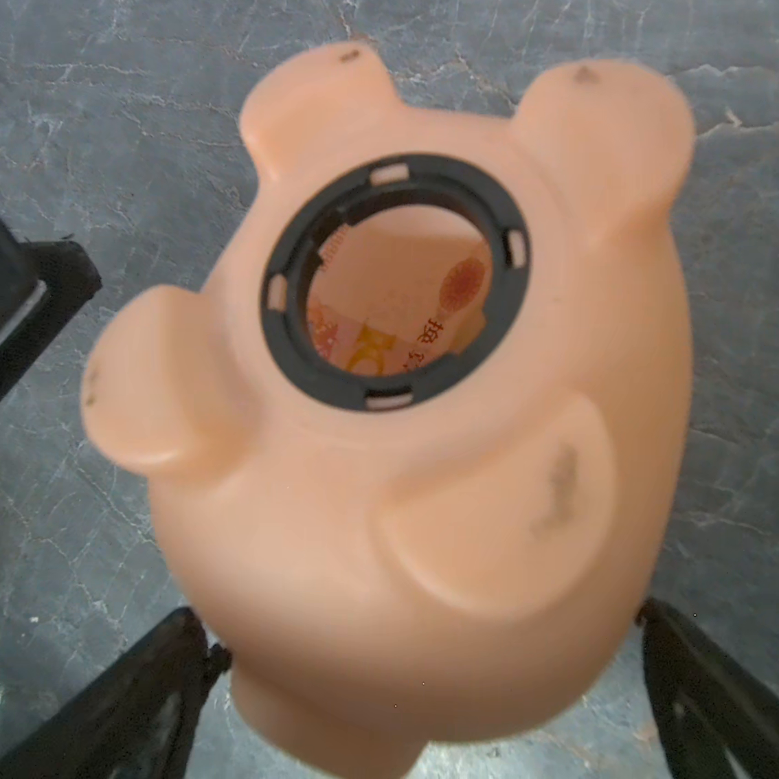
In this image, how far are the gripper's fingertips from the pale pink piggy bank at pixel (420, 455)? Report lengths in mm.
52

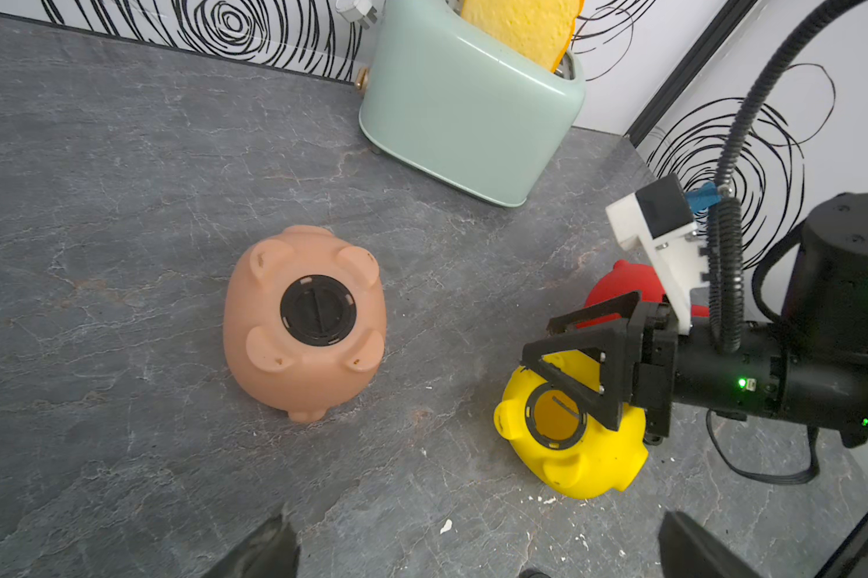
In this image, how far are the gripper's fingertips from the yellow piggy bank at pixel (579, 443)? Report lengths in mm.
206

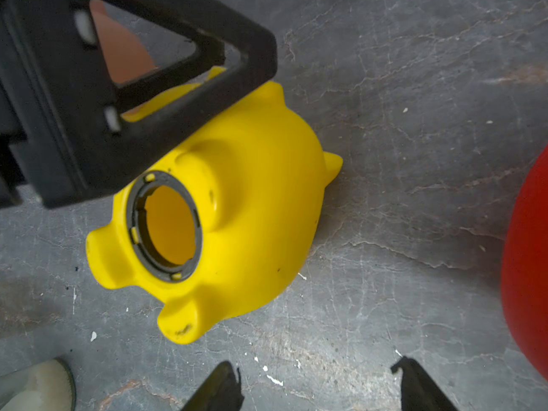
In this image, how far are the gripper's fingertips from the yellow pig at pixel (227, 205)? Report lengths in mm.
62

